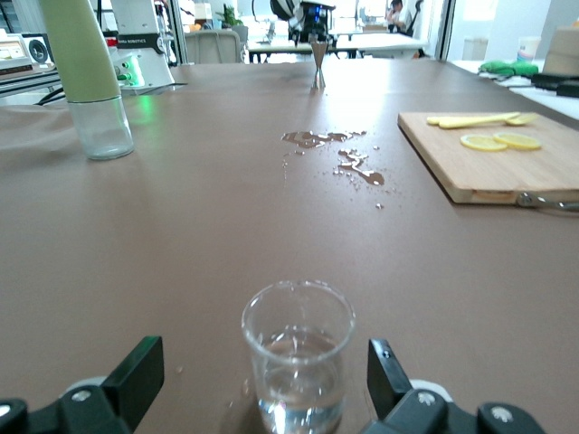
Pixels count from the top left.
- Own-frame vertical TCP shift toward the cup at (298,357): down
